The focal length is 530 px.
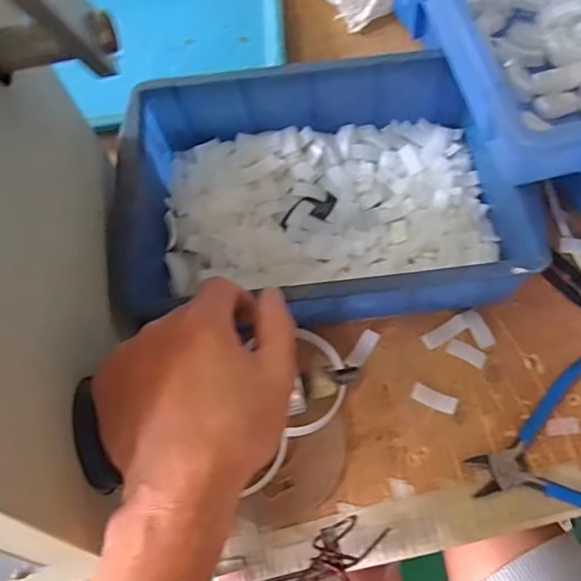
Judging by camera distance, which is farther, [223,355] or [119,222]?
[119,222]

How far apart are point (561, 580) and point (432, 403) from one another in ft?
0.567

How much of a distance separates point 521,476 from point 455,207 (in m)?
0.209

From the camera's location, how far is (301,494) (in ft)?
1.229

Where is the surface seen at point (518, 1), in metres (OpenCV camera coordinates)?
(0.184, -0.232, 0.425)

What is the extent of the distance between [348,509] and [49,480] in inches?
8.15

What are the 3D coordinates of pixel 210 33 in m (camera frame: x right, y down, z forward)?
(-0.083, -0.268, 0.572)

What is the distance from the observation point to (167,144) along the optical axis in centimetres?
49.1

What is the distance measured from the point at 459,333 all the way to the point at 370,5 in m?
0.353

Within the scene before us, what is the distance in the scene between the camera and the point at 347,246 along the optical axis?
0.429m

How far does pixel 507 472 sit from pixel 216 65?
1.525 feet

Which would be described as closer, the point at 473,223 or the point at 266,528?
the point at 266,528

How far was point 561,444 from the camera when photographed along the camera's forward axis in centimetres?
36.9

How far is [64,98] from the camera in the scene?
367 mm

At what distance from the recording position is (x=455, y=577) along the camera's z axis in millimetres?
434

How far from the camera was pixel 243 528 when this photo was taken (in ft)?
1.214

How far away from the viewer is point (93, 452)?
27.3 cm

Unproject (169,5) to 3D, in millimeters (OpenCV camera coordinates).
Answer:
(-128, -303, 588)

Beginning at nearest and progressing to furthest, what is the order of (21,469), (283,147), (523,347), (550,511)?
1. (21,469)
2. (550,511)
3. (523,347)
4. (283,147)

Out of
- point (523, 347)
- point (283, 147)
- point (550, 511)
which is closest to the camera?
point (550, 511)

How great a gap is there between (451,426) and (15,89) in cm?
34.4

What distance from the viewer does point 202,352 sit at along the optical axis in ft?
0.814

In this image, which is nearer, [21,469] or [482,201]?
[21,469]
